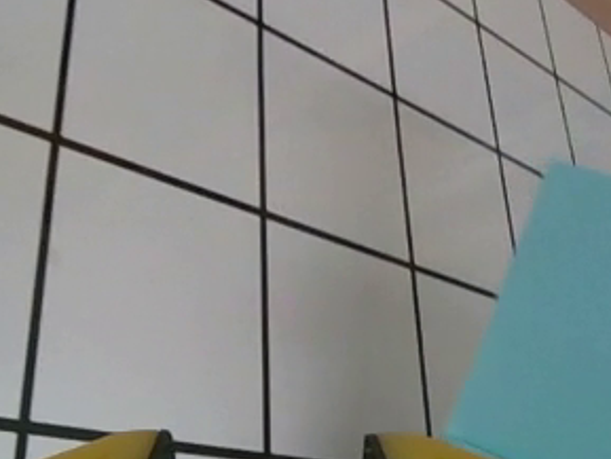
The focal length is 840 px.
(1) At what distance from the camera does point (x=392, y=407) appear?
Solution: I'd estimate 37.8 cm.
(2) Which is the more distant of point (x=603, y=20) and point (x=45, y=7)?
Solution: I think point (x=603, y=20).
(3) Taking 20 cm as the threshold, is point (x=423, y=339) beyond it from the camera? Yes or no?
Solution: yes
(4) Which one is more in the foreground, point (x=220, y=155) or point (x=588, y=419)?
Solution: I'd say point (x=588, y=419).
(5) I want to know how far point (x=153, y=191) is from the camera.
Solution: The camera is 31.7 cm from point (x=153, y=191).
